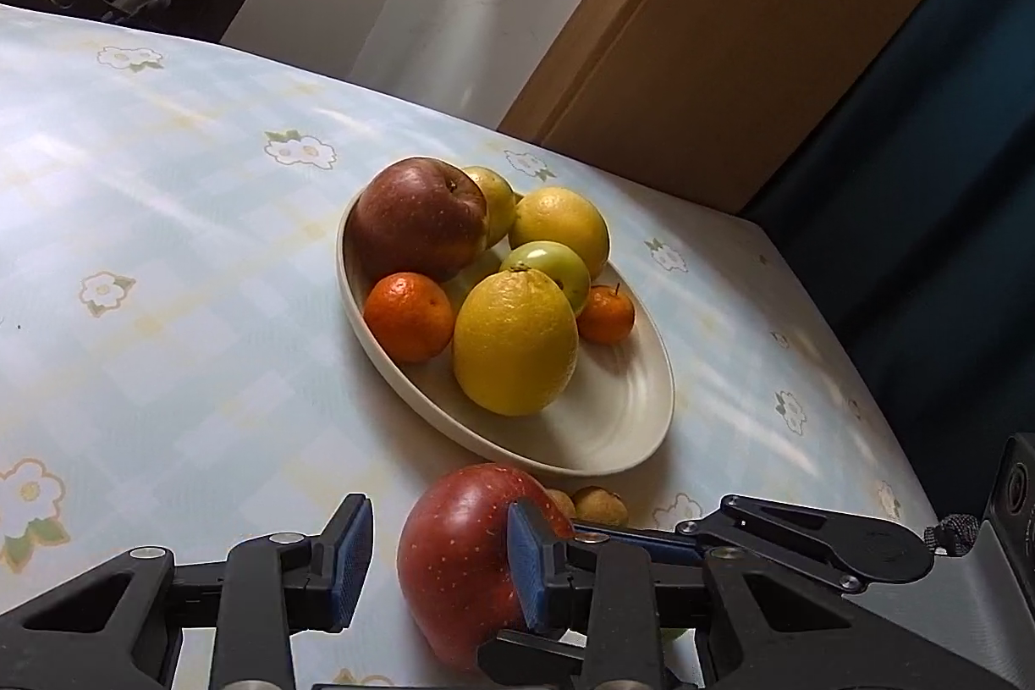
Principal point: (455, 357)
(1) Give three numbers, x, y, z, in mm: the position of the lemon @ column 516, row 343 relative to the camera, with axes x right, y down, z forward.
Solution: (31, -7, 250)
